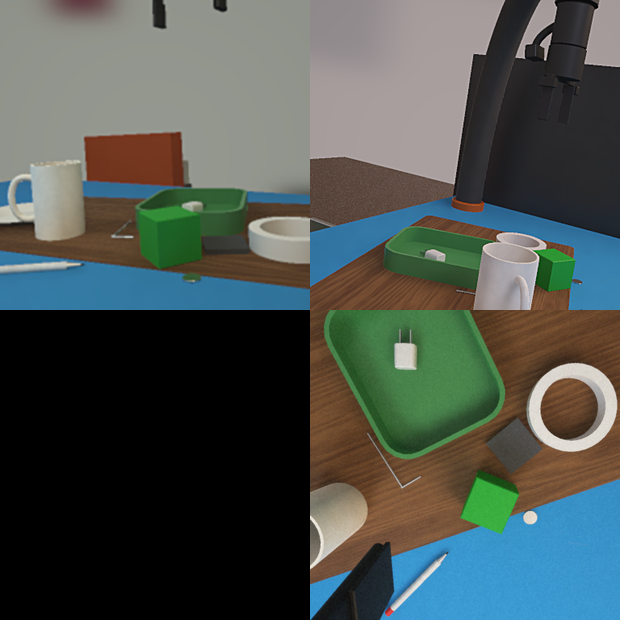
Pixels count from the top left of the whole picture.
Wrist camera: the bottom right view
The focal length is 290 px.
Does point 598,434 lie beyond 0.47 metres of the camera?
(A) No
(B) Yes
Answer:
A
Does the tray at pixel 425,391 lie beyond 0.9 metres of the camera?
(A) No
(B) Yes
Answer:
A
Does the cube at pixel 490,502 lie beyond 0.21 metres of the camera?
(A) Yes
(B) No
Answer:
A
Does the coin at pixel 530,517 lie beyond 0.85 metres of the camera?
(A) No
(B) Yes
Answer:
A
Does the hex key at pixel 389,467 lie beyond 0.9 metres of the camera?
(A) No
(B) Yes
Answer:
A
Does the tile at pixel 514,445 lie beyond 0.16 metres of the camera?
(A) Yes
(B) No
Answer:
A
